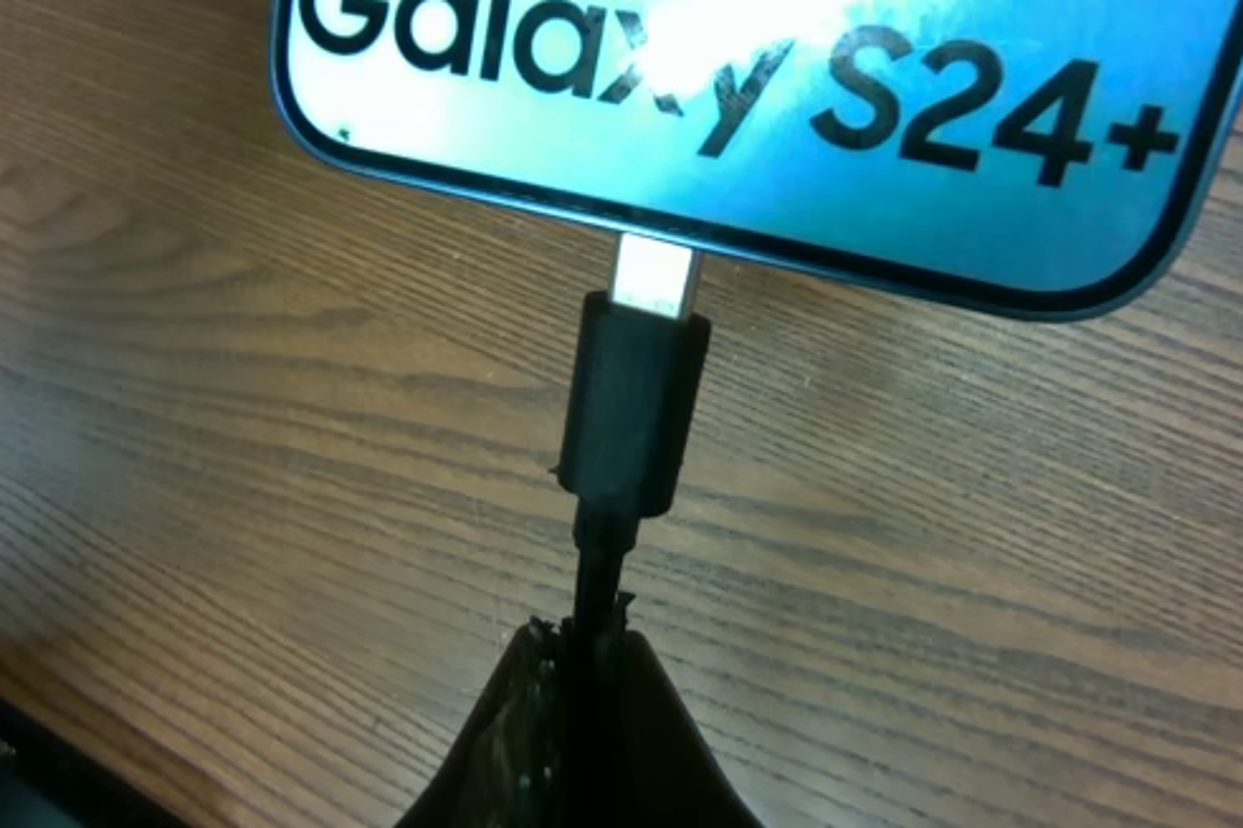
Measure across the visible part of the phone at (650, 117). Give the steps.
Actual size ≈ 7.2 cm
Edge pixels: (287, 117), (1231, 117)
Apparent size = 1231 − 287 = 944 px
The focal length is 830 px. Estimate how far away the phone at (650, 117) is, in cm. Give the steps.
Depth = focal length × actual size / apparent size = 830 × 7.2 / 944 = 6.3 cm
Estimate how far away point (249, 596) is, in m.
0.30
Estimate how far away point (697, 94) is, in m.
0.06
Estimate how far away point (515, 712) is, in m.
0.07
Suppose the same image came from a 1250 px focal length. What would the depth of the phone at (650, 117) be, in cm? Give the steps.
Depth = focal length × actual size / apparent size = 1250 × 7.2 / 944 = 9.5 cm
